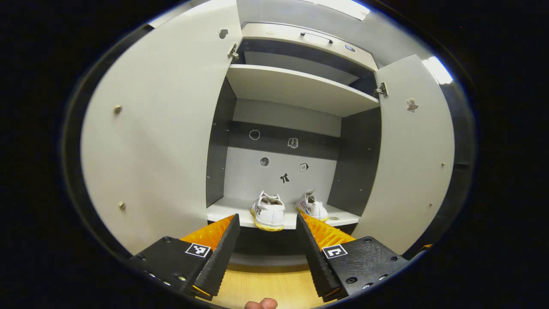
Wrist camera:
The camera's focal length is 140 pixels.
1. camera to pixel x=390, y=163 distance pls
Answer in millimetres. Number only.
255
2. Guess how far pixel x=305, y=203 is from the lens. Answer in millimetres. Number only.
374
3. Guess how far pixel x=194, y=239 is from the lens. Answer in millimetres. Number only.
78
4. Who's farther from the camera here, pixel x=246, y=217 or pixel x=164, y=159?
pixel x=246, y=217
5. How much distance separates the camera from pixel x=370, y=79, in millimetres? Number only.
312
